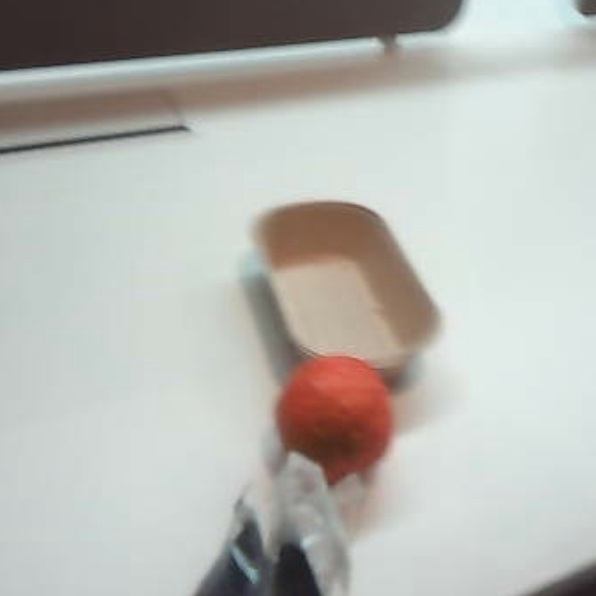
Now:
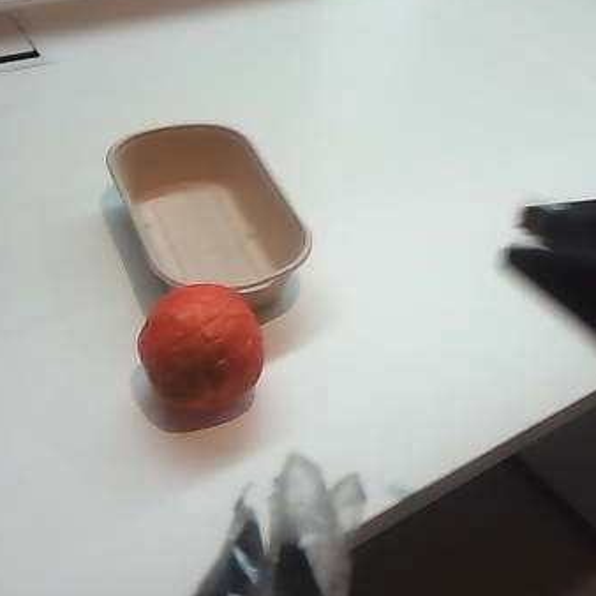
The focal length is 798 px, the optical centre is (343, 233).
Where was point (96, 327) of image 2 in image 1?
[231, 388]
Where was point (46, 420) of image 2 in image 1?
[183, 475]
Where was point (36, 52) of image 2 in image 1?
[186, 125]
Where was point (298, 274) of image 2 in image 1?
[426, 352]
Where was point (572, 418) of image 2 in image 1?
out of view
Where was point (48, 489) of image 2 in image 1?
[183, 543]
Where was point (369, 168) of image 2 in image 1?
[496, 253]
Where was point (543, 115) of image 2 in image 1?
out of view
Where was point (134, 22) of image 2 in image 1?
[275, 102]
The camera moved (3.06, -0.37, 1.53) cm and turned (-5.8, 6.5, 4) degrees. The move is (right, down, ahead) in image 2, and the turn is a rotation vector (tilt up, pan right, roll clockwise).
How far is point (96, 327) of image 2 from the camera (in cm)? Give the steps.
Match in image 1: (231, 388)
Lens distortion: small
With the camera's turn undone = (231, 388) rotated by (5.8, -6.5, -4) degrees = (148, 319)
Disparity in x = 148 - 96 = 52 px
Pixels from centre = 148 - 343 = -195 px
Depth = (focal length * move right - pixels from centre * move ahead) / disparity = (798 * 3.06 - (-195) * 1.53) / 52 = (2441.88 - (-298.35)) / 52 = 2740.23 / 52 = 52.7 cm
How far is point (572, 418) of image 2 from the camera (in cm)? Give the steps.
Match in image 1: out of view, so can't triangulate
Estimated depth: about 54.1 cm
